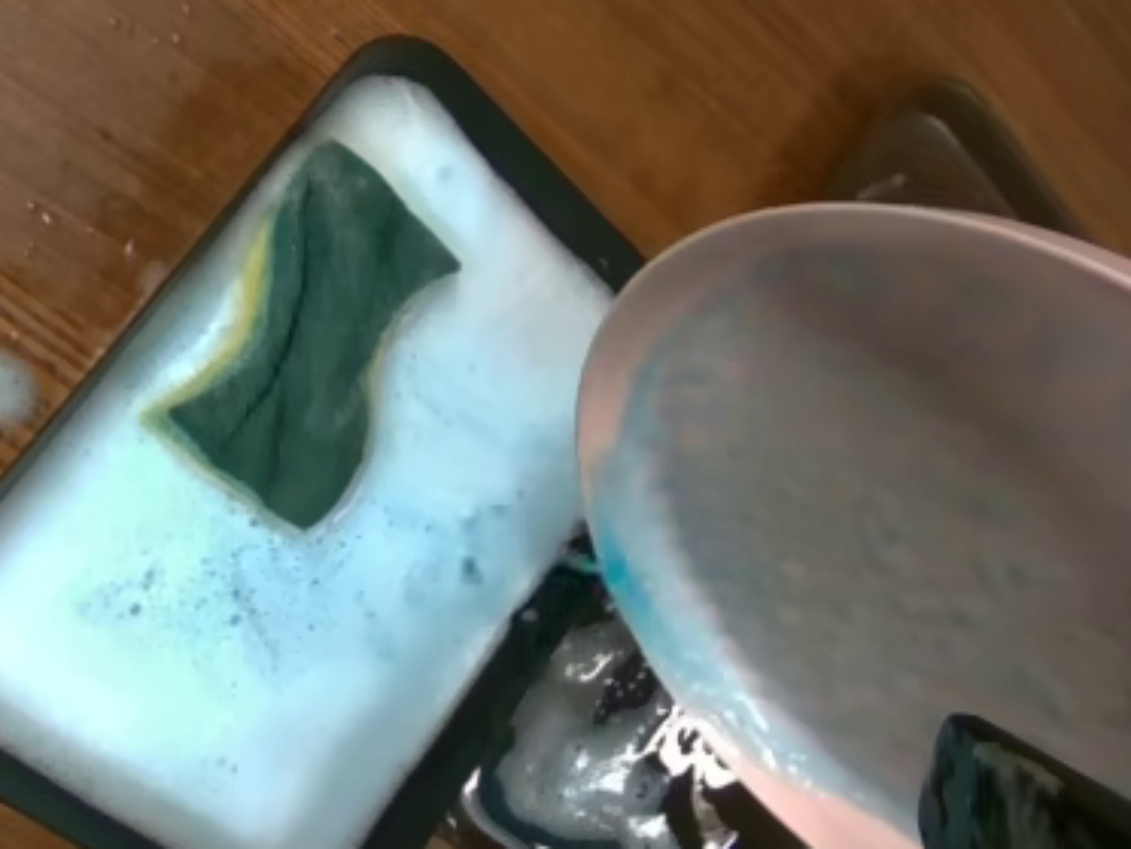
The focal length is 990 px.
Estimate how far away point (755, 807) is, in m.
0.434
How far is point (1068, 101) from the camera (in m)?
0.493
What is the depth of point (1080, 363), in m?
0.166
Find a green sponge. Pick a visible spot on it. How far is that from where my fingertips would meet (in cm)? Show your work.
Where the fingertips would meet: pixel (424, 772), depth ≈ 9.5 cm
Green sponge: pixel (266, 415), depth ≈ 33.9 cm
Ahead = object depth - fingertip depth = 33.9 - 9.5 = 24.4 cm
Right of the fingertips ≈ -5.7 cm
Down from the fingertips ≈ -3.6 cm
Distance = √(ahead² + right² + down²) = √(24.4² + (-5.7)² + (-3.6)²) = 25.3 cm
